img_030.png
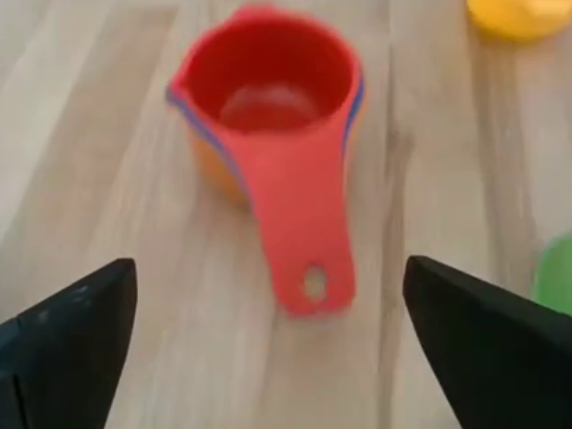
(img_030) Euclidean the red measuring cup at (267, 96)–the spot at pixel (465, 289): 0.17m
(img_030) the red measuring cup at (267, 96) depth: 0.24m
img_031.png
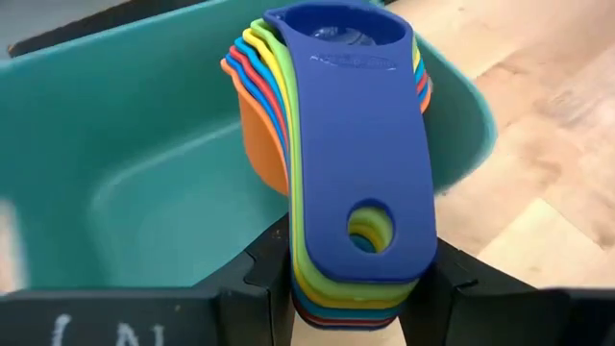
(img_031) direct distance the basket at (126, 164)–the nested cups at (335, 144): 0.18m
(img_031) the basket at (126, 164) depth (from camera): 0.21m
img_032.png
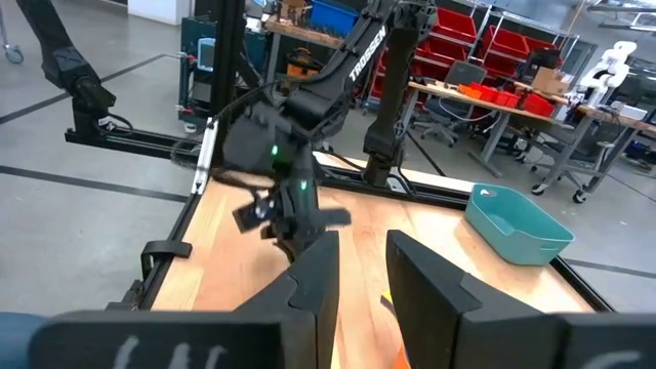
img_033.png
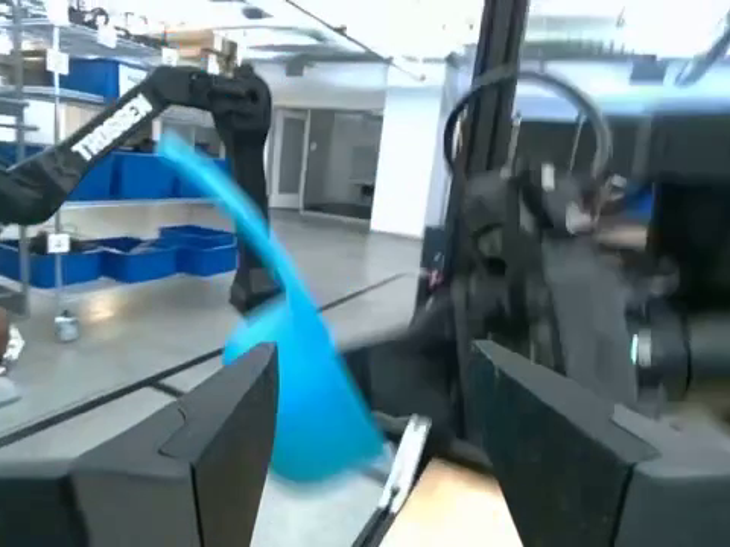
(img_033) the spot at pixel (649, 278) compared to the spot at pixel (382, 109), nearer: the spot at pixel (649, 278)
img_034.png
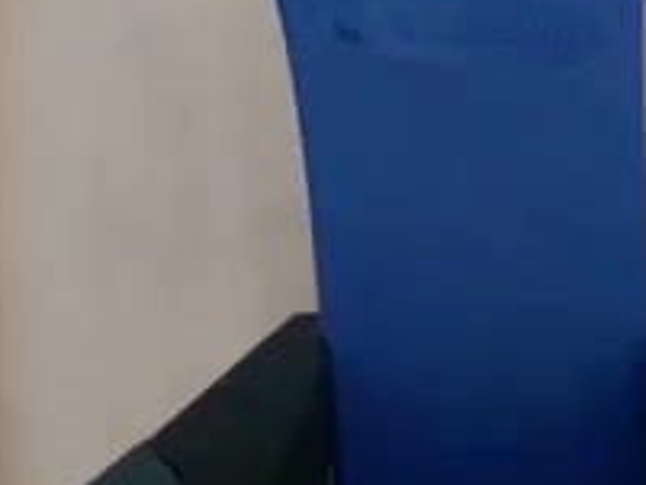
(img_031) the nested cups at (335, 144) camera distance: 0.08m
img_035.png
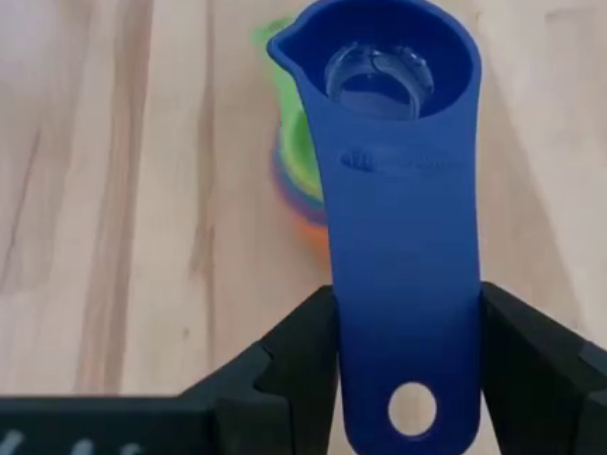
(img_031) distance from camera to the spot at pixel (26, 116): 0.16m
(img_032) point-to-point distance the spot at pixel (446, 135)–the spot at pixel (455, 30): 1.37m
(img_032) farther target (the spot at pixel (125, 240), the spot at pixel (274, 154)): the spot at pixel (125, 240)
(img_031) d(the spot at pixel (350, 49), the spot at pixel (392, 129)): 0.03m
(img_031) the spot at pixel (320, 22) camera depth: 0.11m
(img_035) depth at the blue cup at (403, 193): 0.10m
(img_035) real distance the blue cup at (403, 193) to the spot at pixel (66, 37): 0.34m
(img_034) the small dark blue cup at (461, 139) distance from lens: 0.10m
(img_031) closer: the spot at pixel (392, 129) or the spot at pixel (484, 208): the spot at pixel (392, 129)
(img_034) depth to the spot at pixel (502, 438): 0.10m
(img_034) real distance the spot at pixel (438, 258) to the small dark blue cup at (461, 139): 0.01m
